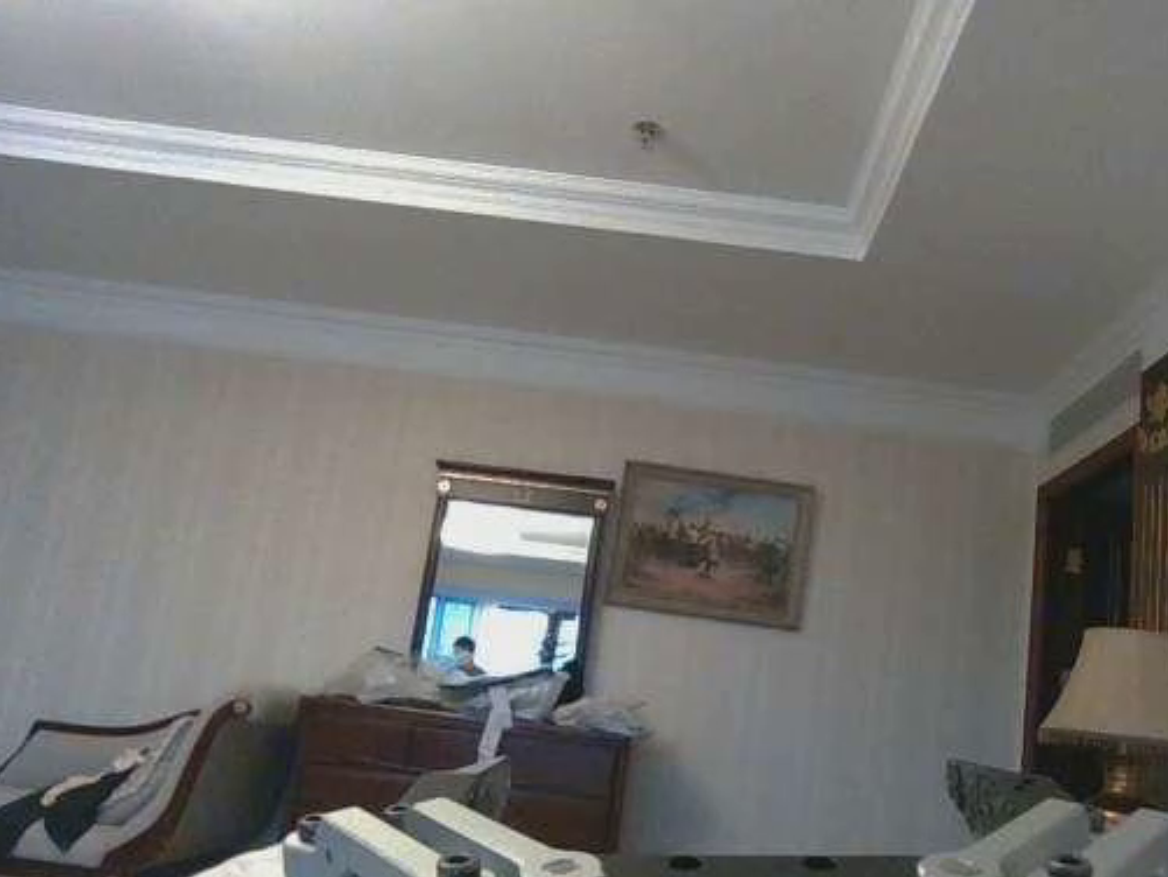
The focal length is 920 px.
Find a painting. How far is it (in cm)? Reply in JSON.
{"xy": [714, 546], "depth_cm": 383.3}
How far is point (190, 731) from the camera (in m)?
2.96
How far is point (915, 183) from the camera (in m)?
2.59
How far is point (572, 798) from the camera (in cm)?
317.2
